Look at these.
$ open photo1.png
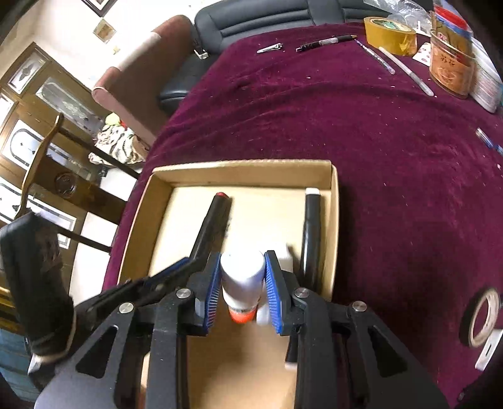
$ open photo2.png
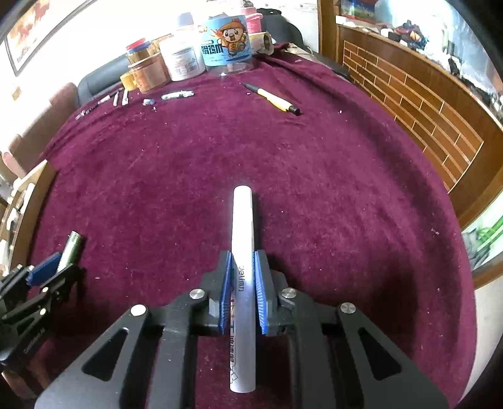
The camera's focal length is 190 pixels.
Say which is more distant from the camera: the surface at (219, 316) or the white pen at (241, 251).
the white pen at (241, 251)
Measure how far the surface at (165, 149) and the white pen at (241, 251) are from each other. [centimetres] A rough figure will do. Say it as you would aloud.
sixteen centimetres
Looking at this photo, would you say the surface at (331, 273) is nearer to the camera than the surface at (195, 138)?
yes
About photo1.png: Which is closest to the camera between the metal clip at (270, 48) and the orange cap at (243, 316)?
the orange cap
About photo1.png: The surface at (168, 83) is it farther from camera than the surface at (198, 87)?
yes
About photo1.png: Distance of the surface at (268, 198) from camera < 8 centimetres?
no
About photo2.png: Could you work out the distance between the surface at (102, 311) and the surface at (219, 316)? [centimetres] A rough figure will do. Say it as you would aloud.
thirteen centimetres
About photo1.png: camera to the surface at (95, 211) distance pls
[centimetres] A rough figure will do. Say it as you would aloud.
sixty-four centimetres
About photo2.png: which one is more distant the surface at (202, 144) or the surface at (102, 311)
the surface at (202, 144)
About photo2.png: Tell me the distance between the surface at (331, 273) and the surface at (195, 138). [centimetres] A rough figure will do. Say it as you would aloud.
nineteen centimetres
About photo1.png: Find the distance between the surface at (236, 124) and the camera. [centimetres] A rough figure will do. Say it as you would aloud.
twenty-four centimetres
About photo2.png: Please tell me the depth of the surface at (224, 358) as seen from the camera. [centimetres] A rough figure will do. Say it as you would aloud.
nine centimetres
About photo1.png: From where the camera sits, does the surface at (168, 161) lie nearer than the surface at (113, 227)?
yes
